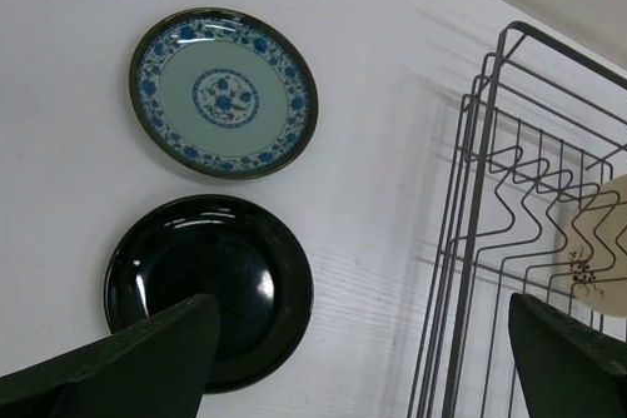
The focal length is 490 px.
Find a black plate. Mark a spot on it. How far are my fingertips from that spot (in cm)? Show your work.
Where the fingertips would meet: at (359, 304), depth ≈ 14.9 cm
Black plate: at (220, 247), depth ≈ 38.5 cm
Forward = object depth − fingertip depth = 38.5 − 14.9 = 23.6 cm
Right of the fingertips ≈ -11.9 cm
Down from the fingertips ≈ -1.9 cm
Straight-line distance = √(forward² + right² + down²) = √(23.6² + (-11.9)² + (-1.9)²) = 26.5 cm
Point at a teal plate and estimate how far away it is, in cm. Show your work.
Location: (223, 93)
Edge pixels: (137, 50), (310, 136)
Span in the image = √((310 − 137)² + (136 − 50)²) = 193 px
True span ≈ 14.9 cm
Distance from the camera = focal length × true span / span in the image = 490 × 14.9 / 193 = 37.8 cm
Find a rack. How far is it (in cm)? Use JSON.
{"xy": [552, 124], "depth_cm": 56.8}
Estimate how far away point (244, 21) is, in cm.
42.1
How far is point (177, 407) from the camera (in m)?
0.122
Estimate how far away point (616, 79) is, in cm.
46.0
